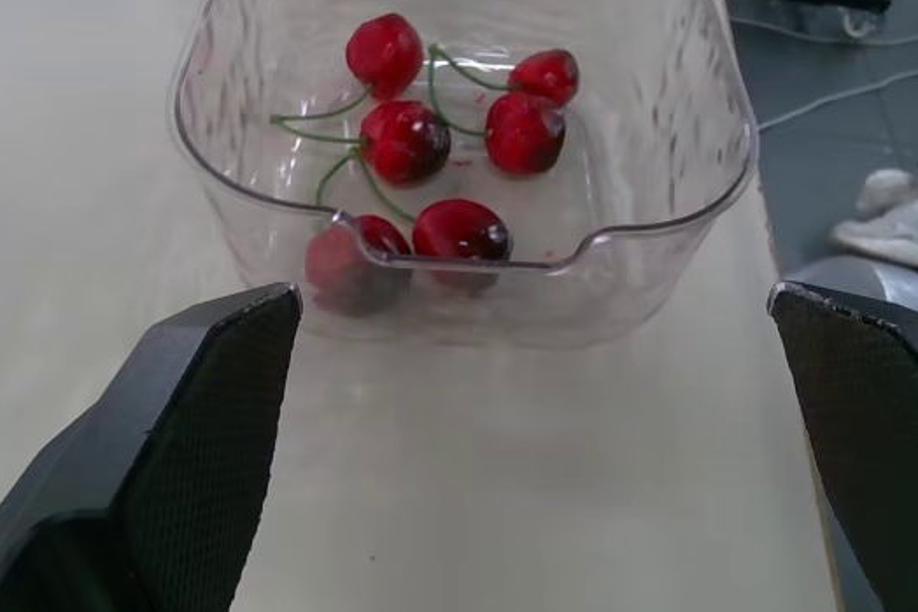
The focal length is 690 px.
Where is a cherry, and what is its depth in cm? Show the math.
Pixel: (386, 48)
Endpoints: (358, 26), (411, 80)
Apparent size = √((411 − 358)² + (80 − 26)²) = 76 px
Actual size ≈ 2.8 cm
Distance = focal length × actual size ÷ apparent size = 690 × 2.8 ÷ 76 = 25.4 cm
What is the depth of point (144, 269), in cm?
21.7
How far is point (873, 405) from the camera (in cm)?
7.7
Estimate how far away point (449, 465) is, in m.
0.192
